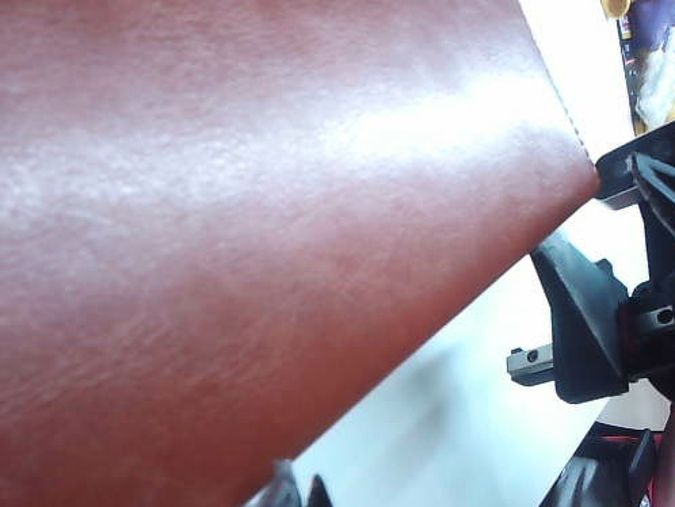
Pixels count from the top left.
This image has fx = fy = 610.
Q: Could you check if the spot at pixel column 414, row 129 is closer to the camera than 0.067 meters? Return JSON.
A: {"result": false}
Q: In this picture, how far from the camera is the spot at pixel column 4, row 492, in meters? Return JSON.
A: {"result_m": 0.072}
Q: What is the distance between the camera and the spot at pixel column 503, row 418, in meters? Return JSON.
A: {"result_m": 0.356}
Q: How much more depth does the spot at pixel column 576, row 457 have than the spot at pixel column 50, row 361, in meters? Return JSON.
A: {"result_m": 1.306}
Q: Report the depth value at the spot at pixel column 4, row 273. (Unit: meters) Return JSON.
A: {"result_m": 0.076}
Q: How far is the spot at pixel column 4, row 273 to the spot at pixel column 50, row 361, in meters? Return JSON.
A: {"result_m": 0.012}
